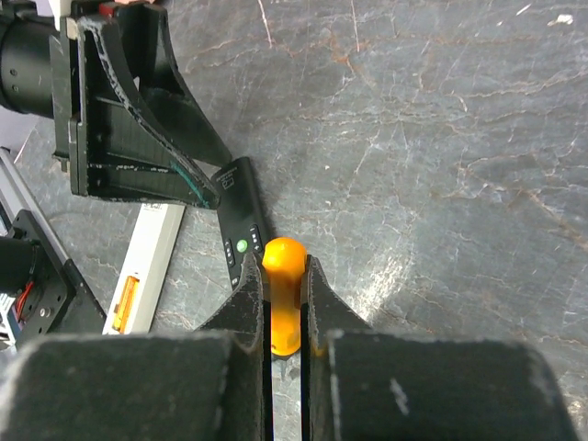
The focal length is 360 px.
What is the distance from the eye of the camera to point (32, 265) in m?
0.397

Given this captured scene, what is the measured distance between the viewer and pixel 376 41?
257 mm

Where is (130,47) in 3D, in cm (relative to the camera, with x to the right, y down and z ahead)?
(-10.5, -11.3, 23.0)

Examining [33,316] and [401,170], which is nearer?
[401,170]

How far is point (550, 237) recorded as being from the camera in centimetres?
17.3

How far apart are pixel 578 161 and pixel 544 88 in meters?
0.045

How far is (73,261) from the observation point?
0.390 m

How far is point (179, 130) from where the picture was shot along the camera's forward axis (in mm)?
281

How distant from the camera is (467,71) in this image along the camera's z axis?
21.6cm

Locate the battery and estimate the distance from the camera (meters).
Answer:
[286, 266], 0.124 meters

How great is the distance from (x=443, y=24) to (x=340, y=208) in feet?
0.453

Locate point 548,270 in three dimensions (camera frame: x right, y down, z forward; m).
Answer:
(0.123, 0.024, 0.170)

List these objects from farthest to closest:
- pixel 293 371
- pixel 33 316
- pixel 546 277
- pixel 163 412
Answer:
pixel 33 316 > pixel 293 371 > pixel 546 277 > pixel 163 412

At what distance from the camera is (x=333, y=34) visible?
0.919 feet

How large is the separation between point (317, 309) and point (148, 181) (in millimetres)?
168

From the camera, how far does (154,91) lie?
26.4 cm

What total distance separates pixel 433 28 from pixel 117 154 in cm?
21.8

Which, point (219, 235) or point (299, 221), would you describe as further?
point (219, 235)
